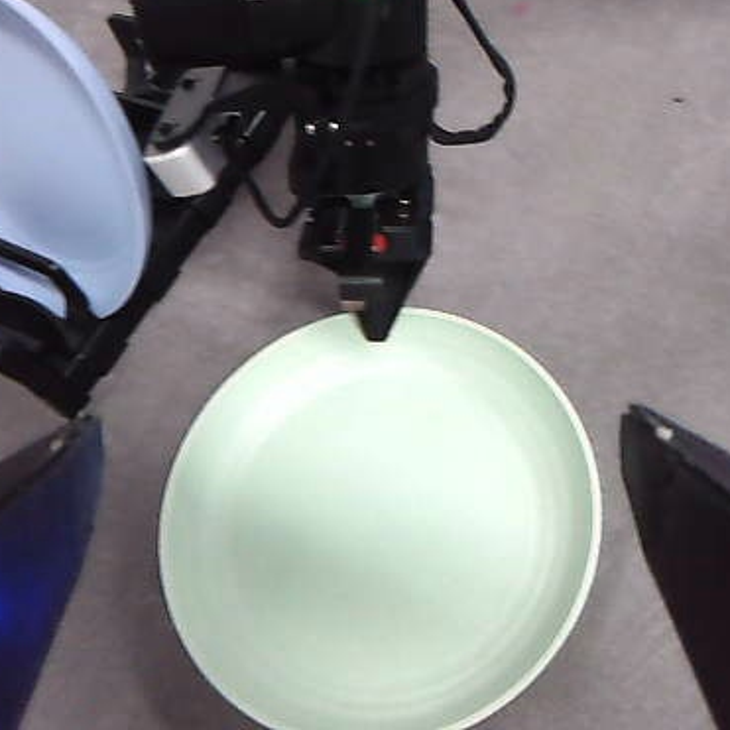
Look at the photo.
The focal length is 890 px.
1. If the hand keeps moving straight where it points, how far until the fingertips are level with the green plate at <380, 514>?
243 mm
